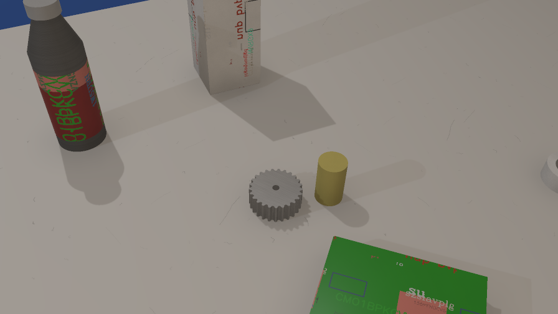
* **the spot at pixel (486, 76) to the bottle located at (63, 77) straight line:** 51.7 cm
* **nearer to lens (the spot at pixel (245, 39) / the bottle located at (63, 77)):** The bottle located at (63, 77)
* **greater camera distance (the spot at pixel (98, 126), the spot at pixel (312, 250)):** The spot at pixel (98, 126)
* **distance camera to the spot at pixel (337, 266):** 43.8 cm
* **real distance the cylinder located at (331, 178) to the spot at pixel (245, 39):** 21.7 cm
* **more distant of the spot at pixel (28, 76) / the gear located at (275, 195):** The spot at pixel (28, 76)
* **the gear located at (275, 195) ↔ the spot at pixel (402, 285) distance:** 14.5 cm
